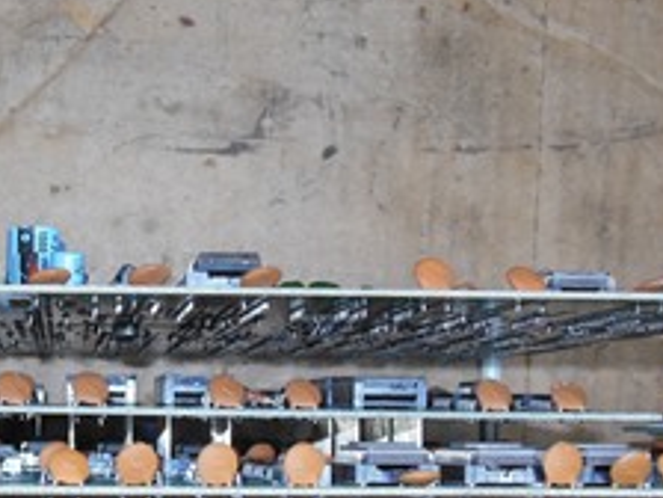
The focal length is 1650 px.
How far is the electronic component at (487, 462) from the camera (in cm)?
36.0
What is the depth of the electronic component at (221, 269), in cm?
36.3
